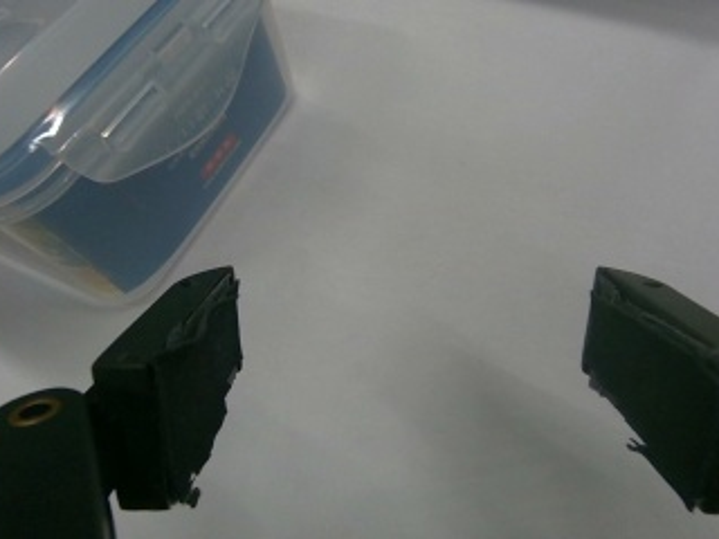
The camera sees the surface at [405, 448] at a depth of 130 millimetres.
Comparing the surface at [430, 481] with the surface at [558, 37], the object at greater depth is the surface at [558, 37].
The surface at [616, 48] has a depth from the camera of 191 millimetres.
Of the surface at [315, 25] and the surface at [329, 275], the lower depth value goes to the surface at [329, 275].
